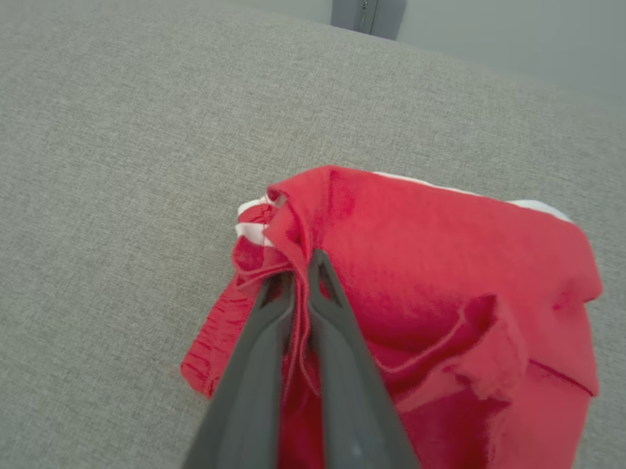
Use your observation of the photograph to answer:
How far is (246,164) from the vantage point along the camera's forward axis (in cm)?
19.6

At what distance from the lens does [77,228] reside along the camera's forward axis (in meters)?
0.18

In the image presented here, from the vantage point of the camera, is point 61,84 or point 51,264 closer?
point 51,264

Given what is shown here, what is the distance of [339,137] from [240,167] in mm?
66

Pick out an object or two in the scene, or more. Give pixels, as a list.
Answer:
- garment (425,260)

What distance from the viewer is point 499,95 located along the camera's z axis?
0.24 m

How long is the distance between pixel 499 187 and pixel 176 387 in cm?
21.4

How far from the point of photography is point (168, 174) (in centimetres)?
19.0

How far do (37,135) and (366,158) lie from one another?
0.22 m

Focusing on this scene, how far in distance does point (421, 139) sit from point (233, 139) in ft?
0.40

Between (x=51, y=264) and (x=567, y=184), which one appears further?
(x=567, y=184)

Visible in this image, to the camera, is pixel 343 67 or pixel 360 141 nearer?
pixel 360 141

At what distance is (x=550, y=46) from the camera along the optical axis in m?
0.47

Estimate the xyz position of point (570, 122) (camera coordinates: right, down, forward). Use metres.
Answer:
(0.180, -0.078, 0.233)

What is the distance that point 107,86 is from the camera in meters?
0.21

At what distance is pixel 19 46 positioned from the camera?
22.6 cm

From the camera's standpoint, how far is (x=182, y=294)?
0.17 metres

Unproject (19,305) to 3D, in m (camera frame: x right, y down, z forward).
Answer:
(-0.162, 0.040, 0.161)
